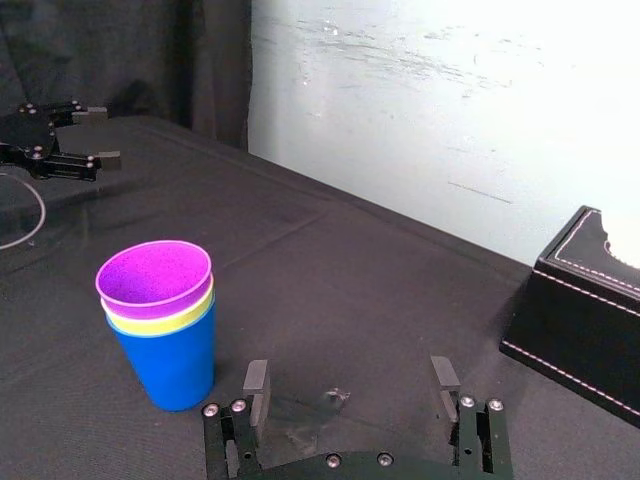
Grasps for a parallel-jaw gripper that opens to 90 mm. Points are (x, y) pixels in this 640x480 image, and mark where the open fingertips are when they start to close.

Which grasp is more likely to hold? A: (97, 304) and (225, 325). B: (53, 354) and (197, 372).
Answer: A

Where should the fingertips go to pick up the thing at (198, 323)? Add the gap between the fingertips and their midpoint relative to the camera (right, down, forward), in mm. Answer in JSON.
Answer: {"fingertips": [[88, 326], [231, 291]], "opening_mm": 84, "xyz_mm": [-98, 38, 242]}

